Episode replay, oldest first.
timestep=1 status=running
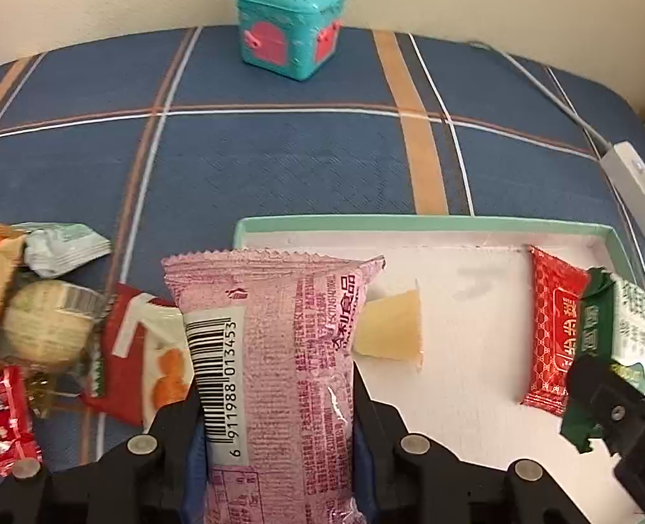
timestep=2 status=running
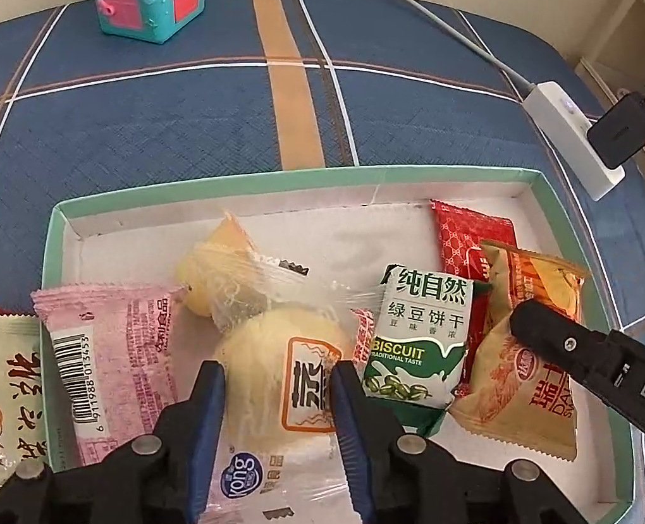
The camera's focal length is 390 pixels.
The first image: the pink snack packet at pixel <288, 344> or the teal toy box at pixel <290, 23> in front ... pink snack packet
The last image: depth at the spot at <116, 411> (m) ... 0.11
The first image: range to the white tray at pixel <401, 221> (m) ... 0.27
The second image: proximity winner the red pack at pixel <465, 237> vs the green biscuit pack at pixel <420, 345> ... green biscuit pack
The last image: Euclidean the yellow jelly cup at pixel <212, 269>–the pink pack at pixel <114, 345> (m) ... 0.05
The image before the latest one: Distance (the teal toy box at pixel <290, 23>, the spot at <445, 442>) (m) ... 0.35
